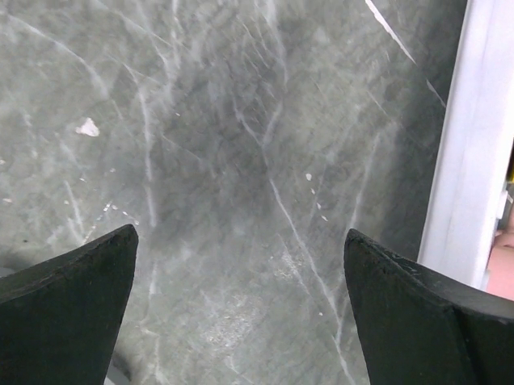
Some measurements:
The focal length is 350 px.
So is the white power strip @ <503, 23> left of the fingers, or right of them?
=> right
Robot self-check: advance 20cm in gripper direction; still short of the white power strip @ <503, 23>? Yes or no?
=> No.
